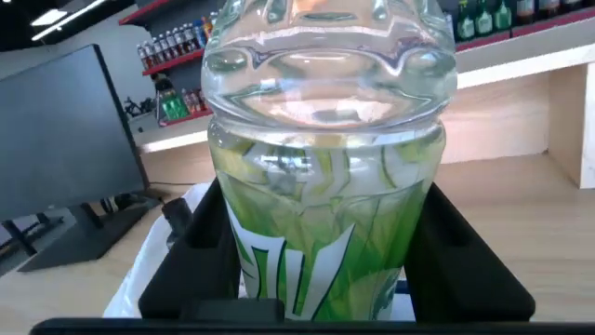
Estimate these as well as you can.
Prompt: The surface at column 130, row 154 — depth?
1. 33.5 inches
2. 22.2 inches
Response: 2

Prompt: Any idea how far the surface at column 537, row 54 is from the surface at column 74, row 134?
1. 29.1 inches
2. 43.7 inches
Response: 1

Prompt: Depth check: which is nearer the camera, the surface at column 537, row 54 or the surface at column 18, row 280?
1. the surface at column 18, row 280
2. the surface at column 537, row 54
Response: 2

